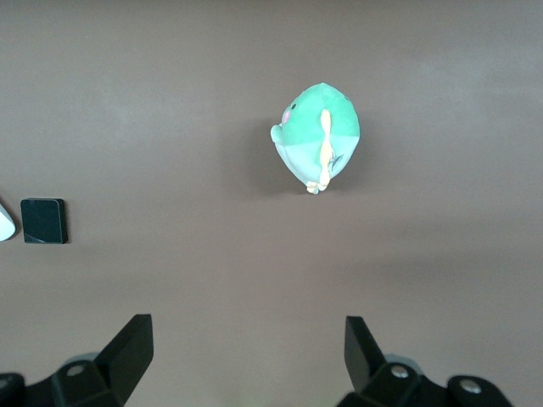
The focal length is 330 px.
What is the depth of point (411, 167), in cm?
58.3
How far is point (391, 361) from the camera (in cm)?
64.2
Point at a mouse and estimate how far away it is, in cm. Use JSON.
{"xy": [6, 223], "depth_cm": 60.0}
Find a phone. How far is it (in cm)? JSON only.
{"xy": [43, 221], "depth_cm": 59.8}
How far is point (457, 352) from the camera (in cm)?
63.6
